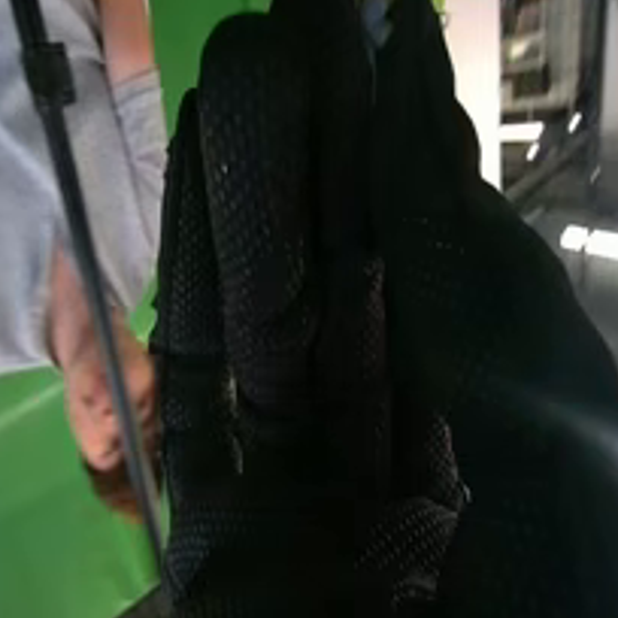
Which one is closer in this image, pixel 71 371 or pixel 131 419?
pixel 131 419

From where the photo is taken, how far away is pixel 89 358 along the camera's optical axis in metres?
0.593

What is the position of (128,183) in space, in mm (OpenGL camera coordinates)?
(-336, 132, -635)

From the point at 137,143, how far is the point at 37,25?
1.217 feet

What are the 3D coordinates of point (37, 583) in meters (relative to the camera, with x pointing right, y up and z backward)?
(-0.720, -0.410, -0.907)

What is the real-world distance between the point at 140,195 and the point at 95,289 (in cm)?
37.7

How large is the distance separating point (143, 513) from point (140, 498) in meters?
0.011

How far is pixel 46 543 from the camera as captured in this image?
2.991ft

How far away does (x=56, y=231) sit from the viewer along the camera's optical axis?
0.588 m

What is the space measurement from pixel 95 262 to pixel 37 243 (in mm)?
380

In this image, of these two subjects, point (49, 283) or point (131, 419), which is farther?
point (49, 283)

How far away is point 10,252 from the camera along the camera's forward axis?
567 mm

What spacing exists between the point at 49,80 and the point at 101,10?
0.363 m

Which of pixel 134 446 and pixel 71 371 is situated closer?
pixel 134 446

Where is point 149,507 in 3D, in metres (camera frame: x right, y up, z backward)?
(-0.169, -0.119, -0.364)

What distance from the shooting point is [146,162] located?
64.1 centimetres

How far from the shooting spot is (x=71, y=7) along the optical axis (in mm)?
530

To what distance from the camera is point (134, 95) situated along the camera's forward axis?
0.608 meters

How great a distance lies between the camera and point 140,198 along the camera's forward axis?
2.143 feet

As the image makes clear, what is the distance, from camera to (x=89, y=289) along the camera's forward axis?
0.313 meters
